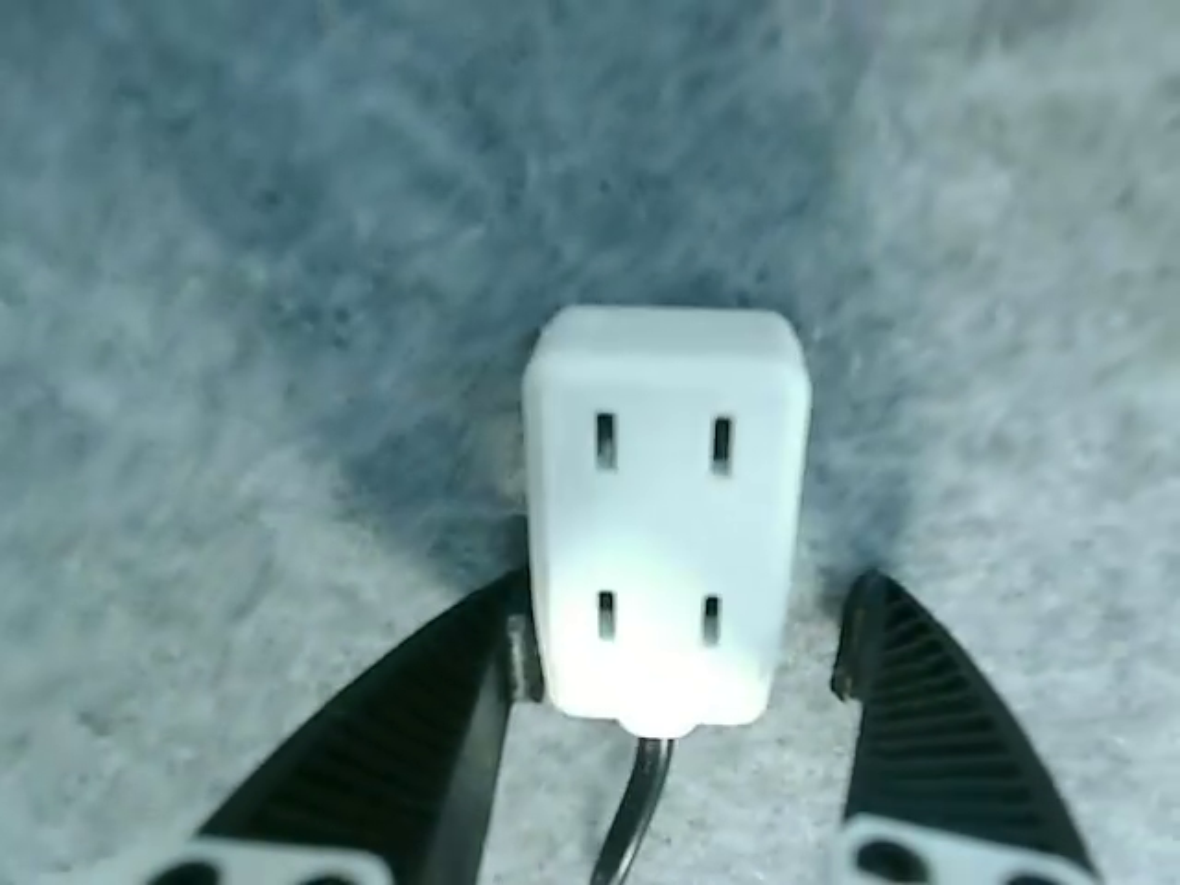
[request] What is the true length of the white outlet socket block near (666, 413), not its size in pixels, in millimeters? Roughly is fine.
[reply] In the real world, the longest dimension of the white outlet socket block near (666, 413) is about 58mm.
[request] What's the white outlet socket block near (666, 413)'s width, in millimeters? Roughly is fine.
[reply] The estimated width of the white outlet socket block near (666, 413) is 32mm.
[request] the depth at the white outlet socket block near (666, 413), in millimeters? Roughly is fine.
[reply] From the viewpoint of this photo, the white outlet socket block near (666, 413) is 93mm away.
